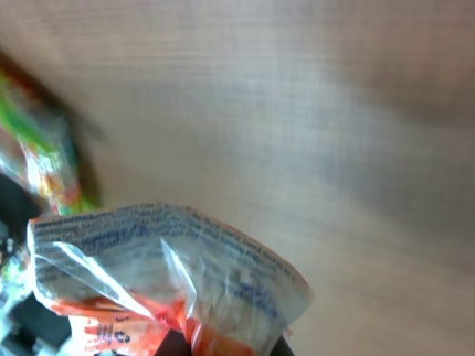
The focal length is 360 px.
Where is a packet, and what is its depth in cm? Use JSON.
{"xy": [147, 269], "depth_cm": 8.2}
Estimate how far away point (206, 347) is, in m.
0.07
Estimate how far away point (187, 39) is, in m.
0.13
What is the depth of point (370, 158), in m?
0.12
